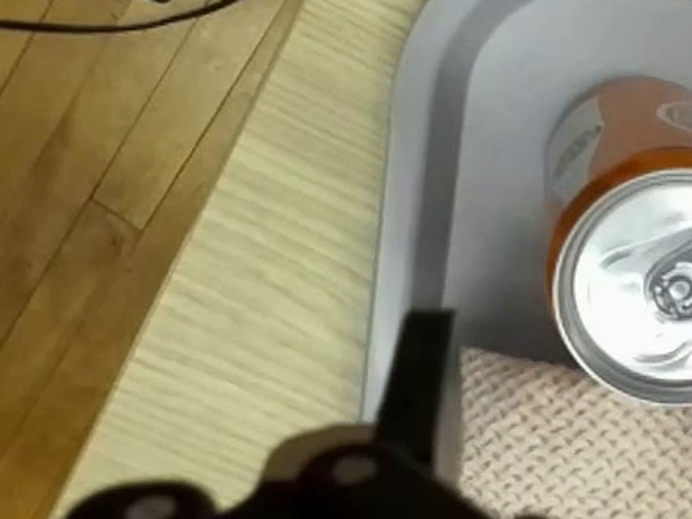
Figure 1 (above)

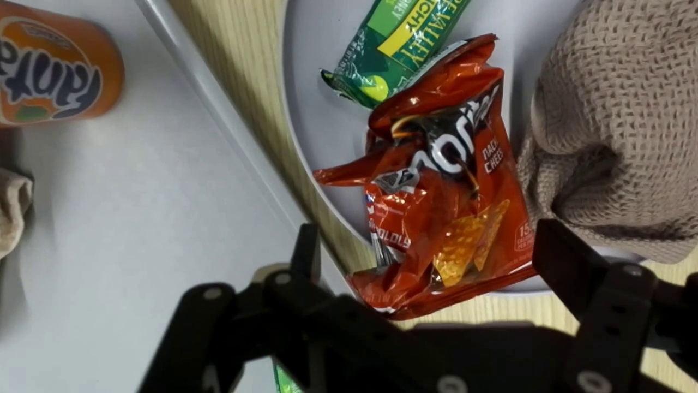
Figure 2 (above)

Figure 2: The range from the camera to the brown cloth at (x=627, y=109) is 15.8 centimetres.
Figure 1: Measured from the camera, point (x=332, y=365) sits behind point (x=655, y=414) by 7.9 centimetres.
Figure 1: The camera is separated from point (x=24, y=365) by 123.5 centimetres.
